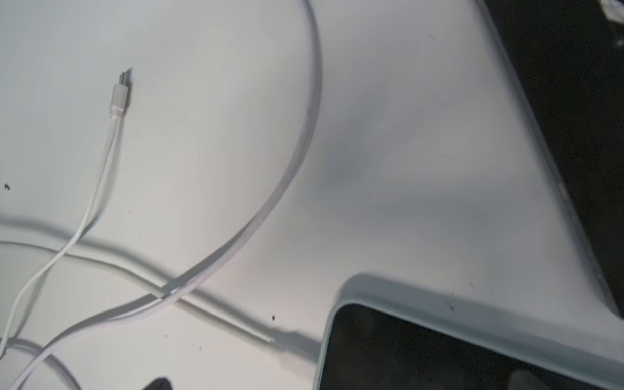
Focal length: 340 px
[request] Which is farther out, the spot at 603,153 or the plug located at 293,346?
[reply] the plug located at 293,346
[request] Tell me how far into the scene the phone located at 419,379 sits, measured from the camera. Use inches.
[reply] 5.4in
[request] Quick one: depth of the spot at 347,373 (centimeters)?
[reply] 14.8cm
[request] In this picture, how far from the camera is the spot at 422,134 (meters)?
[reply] 0.145m
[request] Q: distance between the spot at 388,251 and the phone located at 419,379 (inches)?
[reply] 1.9in
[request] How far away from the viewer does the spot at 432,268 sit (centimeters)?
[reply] 14.1cm
